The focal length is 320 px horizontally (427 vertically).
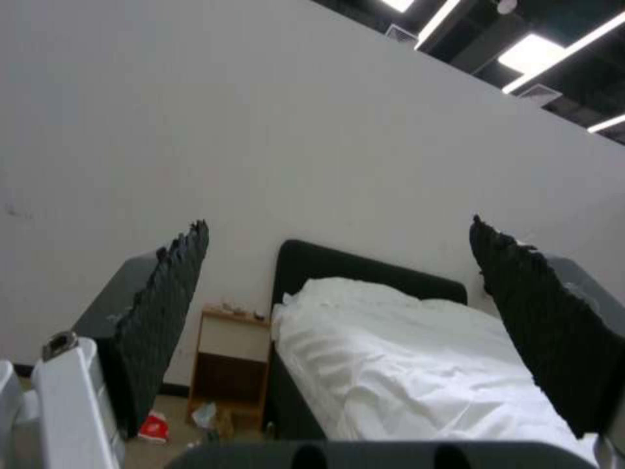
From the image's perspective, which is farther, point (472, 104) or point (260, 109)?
point (472, 104)

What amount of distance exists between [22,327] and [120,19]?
1427 millimetres

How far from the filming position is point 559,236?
2826mm

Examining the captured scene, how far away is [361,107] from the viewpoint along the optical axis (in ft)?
7.611

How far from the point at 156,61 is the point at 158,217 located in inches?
28.37

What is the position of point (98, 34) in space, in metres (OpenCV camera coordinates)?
(-1.271, -0.879, 1.865)

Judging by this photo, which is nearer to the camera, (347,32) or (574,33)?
(347,32)

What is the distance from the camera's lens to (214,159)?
2023 millimetres

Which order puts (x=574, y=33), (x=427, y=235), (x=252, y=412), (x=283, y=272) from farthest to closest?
(x=574, y=33), (x=427, y=235), (x=283, y=272), (x=252, y=412)

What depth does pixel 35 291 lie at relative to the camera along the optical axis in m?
1.739

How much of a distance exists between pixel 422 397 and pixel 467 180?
2.344 metres

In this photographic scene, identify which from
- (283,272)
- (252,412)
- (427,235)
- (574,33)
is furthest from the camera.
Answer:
(574,33)

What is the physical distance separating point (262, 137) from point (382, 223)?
976mm

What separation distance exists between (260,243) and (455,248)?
1532 mm

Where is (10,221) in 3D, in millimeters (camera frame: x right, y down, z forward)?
(-1662, -45, 1729)

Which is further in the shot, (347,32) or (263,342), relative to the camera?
(347,32)

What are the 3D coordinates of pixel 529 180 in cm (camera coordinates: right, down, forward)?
(188.4, -34.2, 275.0)

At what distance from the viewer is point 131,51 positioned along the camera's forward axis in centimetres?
190.9

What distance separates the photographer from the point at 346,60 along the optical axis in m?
2.293

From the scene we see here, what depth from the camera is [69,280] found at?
178.7 centimetres

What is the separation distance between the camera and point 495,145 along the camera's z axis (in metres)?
2.655

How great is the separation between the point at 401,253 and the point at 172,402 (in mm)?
1689

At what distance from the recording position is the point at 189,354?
1.926m
